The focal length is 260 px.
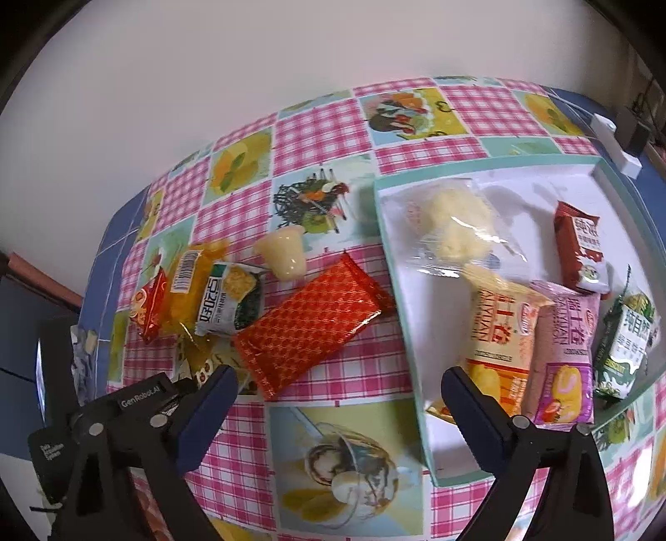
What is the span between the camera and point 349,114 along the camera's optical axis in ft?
0.921

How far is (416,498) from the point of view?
0.130 meters

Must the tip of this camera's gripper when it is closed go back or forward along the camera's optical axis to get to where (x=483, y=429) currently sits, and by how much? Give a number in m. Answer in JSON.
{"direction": "back", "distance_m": 0.062}

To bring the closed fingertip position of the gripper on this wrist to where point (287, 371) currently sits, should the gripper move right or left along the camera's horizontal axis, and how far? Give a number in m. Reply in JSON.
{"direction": "left", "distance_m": 0.038}

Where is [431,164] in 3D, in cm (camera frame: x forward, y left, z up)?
(22.6, -9.7, 13.2)

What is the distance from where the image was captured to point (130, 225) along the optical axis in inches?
15.73

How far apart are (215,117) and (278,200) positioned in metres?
0.259

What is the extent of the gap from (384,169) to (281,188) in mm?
117

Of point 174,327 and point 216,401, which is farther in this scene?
point 174,327

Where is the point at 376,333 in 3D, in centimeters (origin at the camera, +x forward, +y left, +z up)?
(18.4, -2.9, -3.0)

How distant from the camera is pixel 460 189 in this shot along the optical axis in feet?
0.512

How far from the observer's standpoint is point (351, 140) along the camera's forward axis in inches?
10.47

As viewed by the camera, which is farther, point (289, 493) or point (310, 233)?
point (310, 233)

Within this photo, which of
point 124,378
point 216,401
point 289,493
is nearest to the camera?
point 216,401

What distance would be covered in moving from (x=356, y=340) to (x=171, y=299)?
174mm

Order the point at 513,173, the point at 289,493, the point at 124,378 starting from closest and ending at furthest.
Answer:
1. the point at 289,493
2. the point at 513,173
3. the point at 124,378

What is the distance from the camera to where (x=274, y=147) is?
0.302 meters

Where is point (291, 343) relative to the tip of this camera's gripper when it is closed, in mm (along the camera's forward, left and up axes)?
(55, 35, -1)

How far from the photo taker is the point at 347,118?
28.0 centimetres

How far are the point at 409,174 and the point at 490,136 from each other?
5.83 inches

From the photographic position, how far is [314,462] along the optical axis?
0.527 ft

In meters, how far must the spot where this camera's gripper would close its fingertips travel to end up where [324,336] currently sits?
0.053

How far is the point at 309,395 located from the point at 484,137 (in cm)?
32.4

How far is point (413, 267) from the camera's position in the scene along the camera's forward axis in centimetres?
19.1

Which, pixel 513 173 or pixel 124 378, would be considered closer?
pixel 513 173

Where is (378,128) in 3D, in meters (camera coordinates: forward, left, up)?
(0.261, -0.050, 0.199)

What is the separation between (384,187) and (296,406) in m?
0.191
